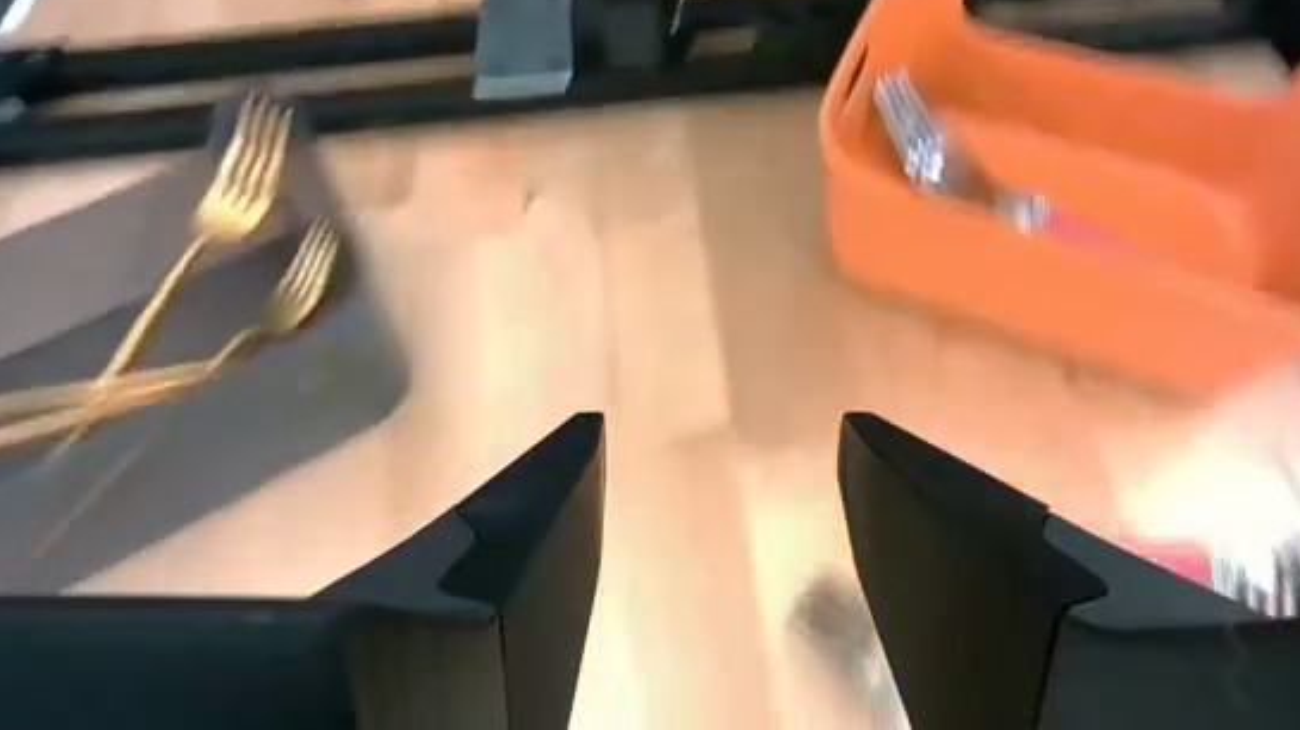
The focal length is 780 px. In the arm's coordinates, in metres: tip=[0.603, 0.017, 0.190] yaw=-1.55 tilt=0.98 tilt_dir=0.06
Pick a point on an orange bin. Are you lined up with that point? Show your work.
Orange bin: pixel (1210, 177)
Going straight down, the gripper lands at: (708, 690)
Offset right in the picture ≈ 0.247 m
Offset up in the picture ≈ 0.215 m
Picture right, in the arm's axes = (cos(yaw), sin(yaw)) = (cos(-1.55), sin(-1.55)) = (0.021, -1.000)
Picture up, in the arm's axes = (-sin(yaw), cos(yaw)) = (1.000, 0.021)
Move = offset right · picture right + offset up · picture up = 0.247 · (0.021, -1.000) + 0.215 · (1.000, 0.021) = (0.220, -0.242) m
Target = tip + move = (0.603, 0.017) + (0.220, -0.242) = (0.823, -0.225) m
Distance to move = √(0.220² + (-0.242)²) = 0.327 m
Lined up (within 0.02 m)? 0.327 ≥ 0.02, so no
